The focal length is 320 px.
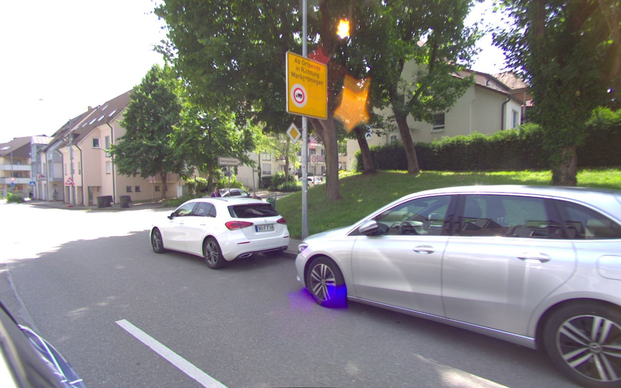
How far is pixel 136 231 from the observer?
13.7 meters

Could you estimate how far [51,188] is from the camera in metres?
49.7

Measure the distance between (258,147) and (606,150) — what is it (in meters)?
29.7

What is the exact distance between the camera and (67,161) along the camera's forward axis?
40570mm

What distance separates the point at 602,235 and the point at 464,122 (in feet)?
69.2

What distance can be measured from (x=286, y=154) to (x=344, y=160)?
20.9 metres

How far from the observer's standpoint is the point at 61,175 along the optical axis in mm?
48611

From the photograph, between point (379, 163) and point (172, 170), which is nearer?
point (379, 163)

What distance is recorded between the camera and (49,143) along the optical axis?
53.9 meters

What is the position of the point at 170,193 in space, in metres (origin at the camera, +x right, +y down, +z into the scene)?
(-16.32, 0.01, 38.85)

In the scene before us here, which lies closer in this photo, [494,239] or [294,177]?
[494,239]

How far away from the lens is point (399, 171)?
2109 centimetres

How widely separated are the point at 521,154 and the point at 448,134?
6.97 metres

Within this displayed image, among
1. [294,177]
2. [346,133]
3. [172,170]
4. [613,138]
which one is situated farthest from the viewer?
[294,177]

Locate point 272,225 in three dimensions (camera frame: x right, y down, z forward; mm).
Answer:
(-690, 653, 6721)

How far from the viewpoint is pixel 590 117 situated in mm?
8387

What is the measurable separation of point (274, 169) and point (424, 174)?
99.6 feet

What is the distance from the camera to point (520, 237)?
2.74 meters

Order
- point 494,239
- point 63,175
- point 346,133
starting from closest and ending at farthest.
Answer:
1. point 494,239
2. point 346,133
3. point 63,175

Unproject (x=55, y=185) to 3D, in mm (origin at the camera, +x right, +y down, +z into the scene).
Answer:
(-38796, -1115, 49991)

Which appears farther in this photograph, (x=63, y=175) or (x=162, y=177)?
(x=63, y=175)

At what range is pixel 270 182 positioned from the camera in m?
42.7

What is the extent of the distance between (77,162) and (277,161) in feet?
78.2
